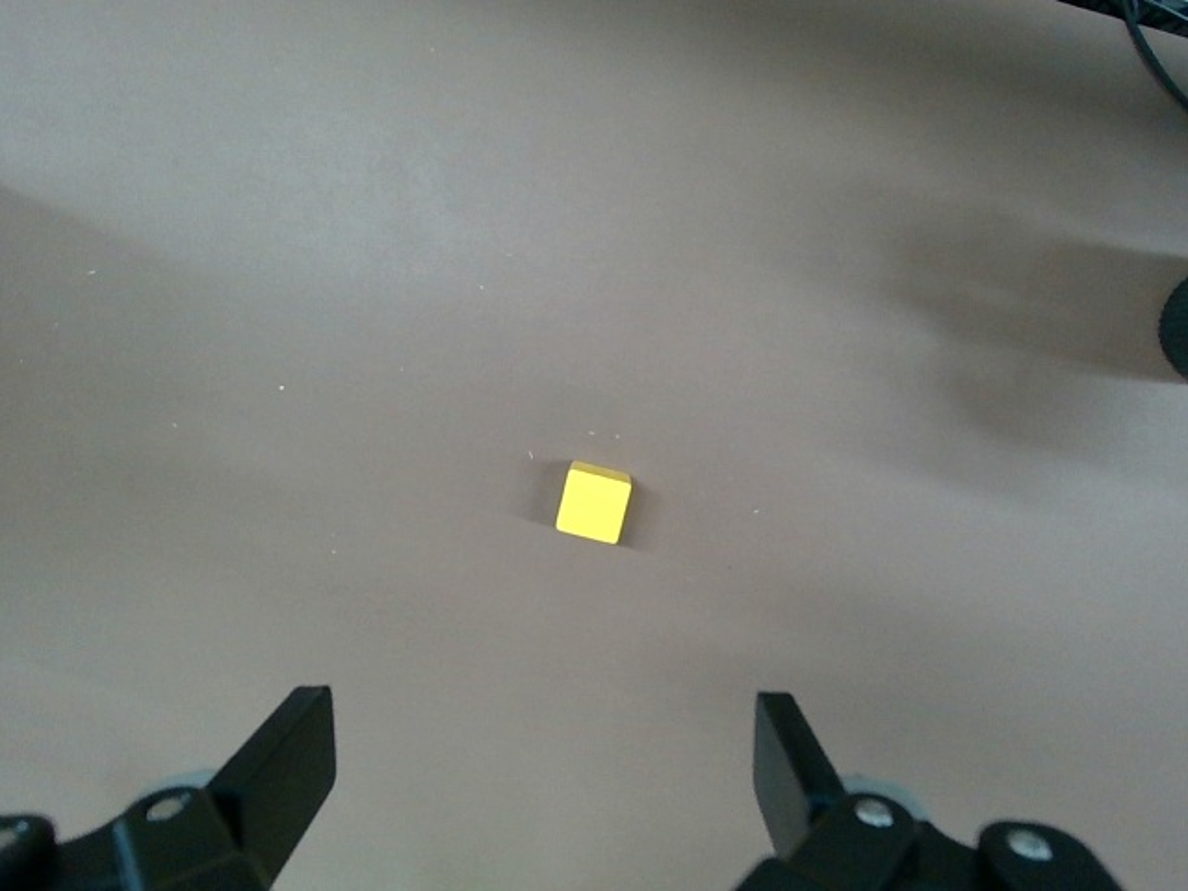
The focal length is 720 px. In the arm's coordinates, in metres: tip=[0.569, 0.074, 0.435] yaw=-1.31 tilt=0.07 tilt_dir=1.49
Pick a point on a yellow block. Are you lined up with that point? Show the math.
Yellow block: at (596, 492)
Spot straight below the gripper: (614, 478)
Offset right in the image ≈ -0.013 m
Offset up in the image ≈ -0.010 m
Image right, in the arm's axes = (cos(yaw), sin(yaw)) = (cos(-1.31), sin(-1.31)) = (0.258, -0.966)
Image up, in the arm's axes = (-sin(yaw), cos(yaw)) = (0.966, 0.258)
Move = offset right × image right + offset up × image up = -0.013 × (0.258, -0.966) + (-0.010) × (0.966, 0.258) = (-0.013, 0.010) m
Goal = tip + move = (0.569, 0.074) + (-0.013, 0.010) = (0.556, 0.084) m
Length of the move = √((-0.013)² + 0.010²) = 0.016 m
Lined up (within 0.02 m)? 0.016 < 0.02, so yes
